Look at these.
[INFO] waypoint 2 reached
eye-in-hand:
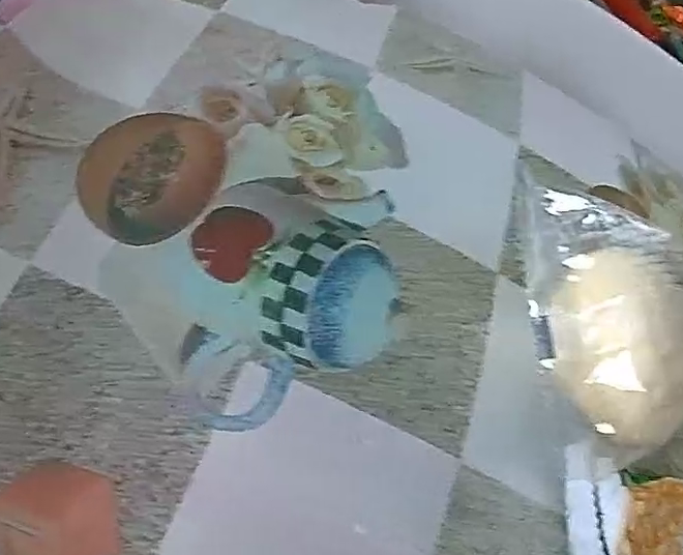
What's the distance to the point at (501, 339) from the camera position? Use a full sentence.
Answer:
The z-distance from the camera to the point at (501, 339) is 189 mm.
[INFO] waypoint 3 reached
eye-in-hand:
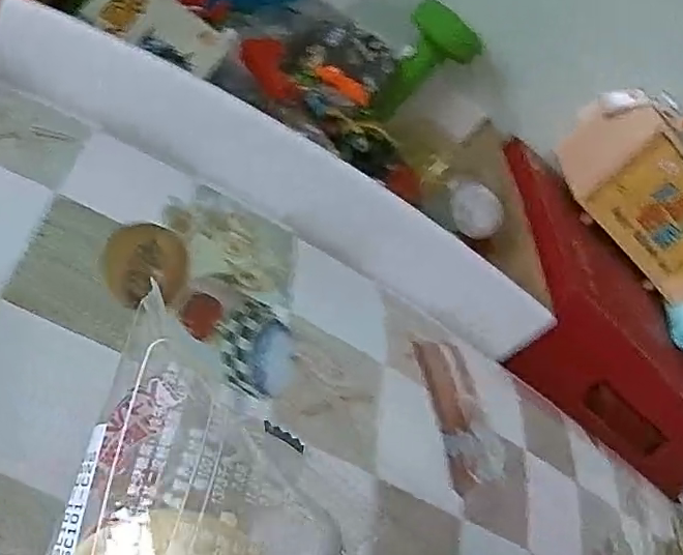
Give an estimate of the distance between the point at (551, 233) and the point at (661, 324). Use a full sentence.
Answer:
Going straight from the point at (551, 233) to the point at (661, 324) covers 224 mm.
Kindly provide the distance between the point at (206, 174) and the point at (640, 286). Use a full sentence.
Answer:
A string stretched from the point at (206, 174) to the point at (640, 286) would measure 532 mm.
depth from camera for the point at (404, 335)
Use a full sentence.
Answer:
The depth of the point at (404, 335) is 367 mm.
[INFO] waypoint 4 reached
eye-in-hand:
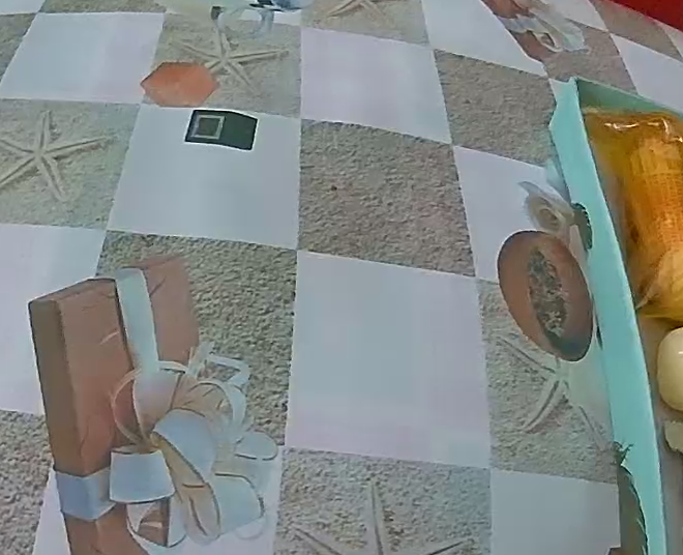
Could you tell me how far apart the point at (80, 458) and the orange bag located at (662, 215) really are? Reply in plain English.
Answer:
Straight-line distance, the point at (80, 458) to the orange bag located at (662, 215): 209 mm.
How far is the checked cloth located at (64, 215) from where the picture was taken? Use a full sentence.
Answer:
Seen from the camera, the checked cloth located at (64, 215) lies at a depth of 198 mm.
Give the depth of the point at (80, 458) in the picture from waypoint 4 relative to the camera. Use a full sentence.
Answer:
The point at (80, 458) in the picture from waypoint 4 lies at roughly 153 mm from the camera.
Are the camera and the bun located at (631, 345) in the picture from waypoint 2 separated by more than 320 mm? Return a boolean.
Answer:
false
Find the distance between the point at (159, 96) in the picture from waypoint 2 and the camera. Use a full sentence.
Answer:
The range from the camera to the point at (159, 96) in the picture from waypoint 2 is 199 mm.
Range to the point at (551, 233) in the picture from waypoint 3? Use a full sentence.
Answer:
The point at (551, 233) in the picture from waypoint 3 appears at a camera distance of 559 mm.
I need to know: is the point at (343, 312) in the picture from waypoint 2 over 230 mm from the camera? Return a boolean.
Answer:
false
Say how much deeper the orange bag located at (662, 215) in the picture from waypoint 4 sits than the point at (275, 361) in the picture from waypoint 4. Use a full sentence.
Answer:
Seen from the camera, the orange bag located at (662, 215) in the picture from waypoint 4 lies further off than the point at (275, 361) in the picture from waypoint 4 by about 27 mm.
